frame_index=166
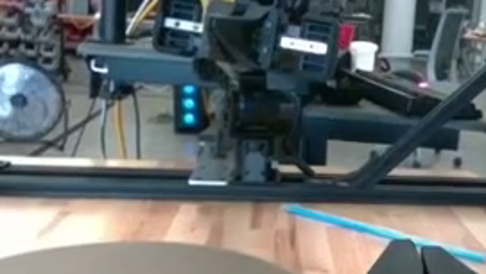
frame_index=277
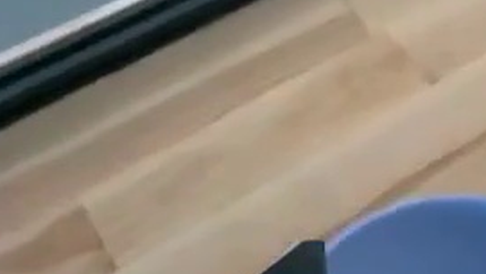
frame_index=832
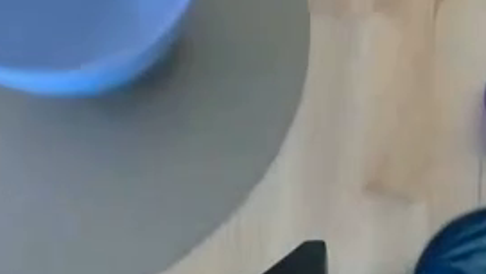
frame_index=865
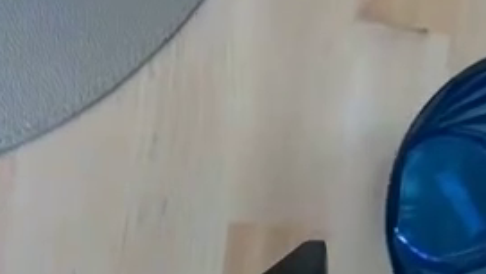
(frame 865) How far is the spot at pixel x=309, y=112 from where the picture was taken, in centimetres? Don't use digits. twenty-five centimetres
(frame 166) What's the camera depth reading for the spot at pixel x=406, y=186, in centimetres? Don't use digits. sixty-eight centimetres
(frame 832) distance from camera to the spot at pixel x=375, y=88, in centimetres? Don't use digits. thirty-eight centimetres
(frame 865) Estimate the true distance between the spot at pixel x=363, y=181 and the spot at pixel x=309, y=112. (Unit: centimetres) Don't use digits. four centimetres
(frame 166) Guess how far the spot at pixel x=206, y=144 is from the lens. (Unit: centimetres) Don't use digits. seventy-three centimetres
